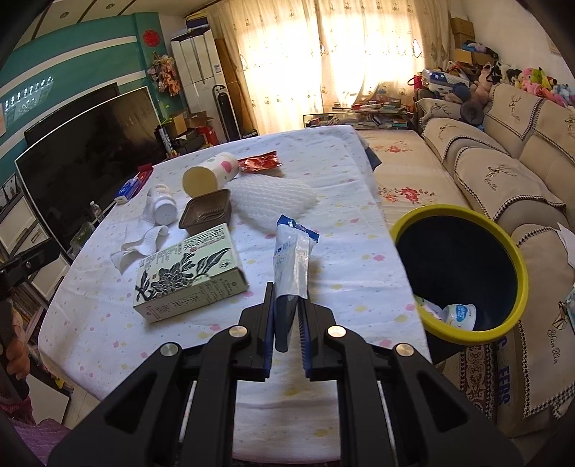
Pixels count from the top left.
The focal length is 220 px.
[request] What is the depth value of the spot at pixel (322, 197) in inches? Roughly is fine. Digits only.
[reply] 12
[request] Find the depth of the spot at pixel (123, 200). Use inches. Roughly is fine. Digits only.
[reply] 19
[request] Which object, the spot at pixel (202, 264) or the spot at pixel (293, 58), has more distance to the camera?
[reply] spot at pixel (293, 58)
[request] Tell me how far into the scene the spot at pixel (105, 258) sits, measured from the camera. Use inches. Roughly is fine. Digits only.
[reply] 12
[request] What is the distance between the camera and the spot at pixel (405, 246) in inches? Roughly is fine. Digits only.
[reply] 12
